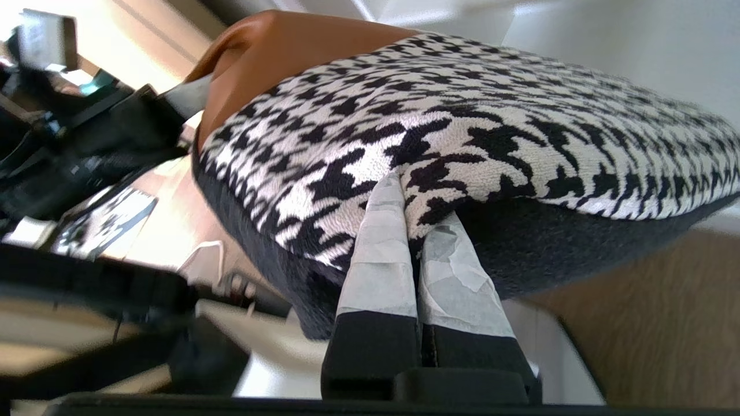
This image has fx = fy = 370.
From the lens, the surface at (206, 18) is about 769 millimetres away.
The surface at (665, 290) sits 710 millimetres from the camera.
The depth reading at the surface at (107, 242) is 2006 millimetres.
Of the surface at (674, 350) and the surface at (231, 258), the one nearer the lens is the surface at (674, 350).
